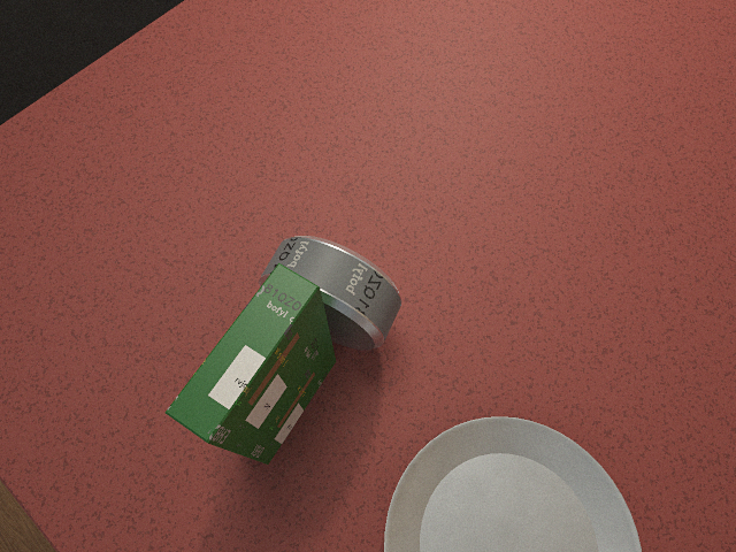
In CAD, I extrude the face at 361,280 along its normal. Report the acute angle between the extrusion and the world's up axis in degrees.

roughly 29 deg

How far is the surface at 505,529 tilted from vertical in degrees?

roughly 90 deg

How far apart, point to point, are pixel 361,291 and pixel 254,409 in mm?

roughly 87 mm

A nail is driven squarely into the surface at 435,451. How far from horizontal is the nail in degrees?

roughly 65 deg

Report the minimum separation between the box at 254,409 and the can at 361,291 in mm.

roughly 8 mm

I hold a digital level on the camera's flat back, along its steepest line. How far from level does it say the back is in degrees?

roughly 23 deg

